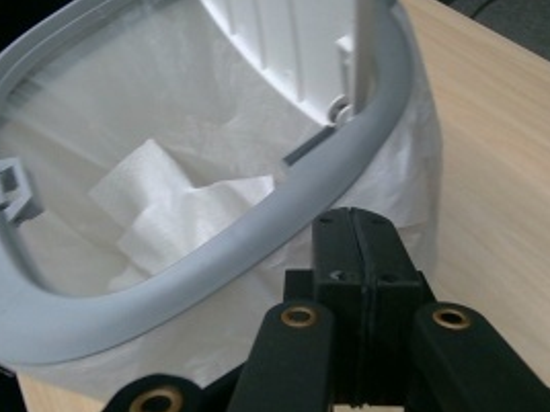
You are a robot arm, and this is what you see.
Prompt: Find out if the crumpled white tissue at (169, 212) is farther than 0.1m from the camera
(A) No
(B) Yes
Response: (B)

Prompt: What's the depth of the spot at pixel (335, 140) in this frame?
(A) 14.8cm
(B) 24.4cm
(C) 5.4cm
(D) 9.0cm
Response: (A)

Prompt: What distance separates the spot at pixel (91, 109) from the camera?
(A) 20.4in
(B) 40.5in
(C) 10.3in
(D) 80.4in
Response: (C)

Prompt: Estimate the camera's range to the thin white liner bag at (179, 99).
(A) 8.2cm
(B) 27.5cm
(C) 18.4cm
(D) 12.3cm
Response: (B)

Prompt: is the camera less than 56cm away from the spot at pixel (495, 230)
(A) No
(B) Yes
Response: (B)

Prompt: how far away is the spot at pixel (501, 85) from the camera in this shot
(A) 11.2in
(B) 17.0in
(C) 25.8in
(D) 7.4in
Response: (B)

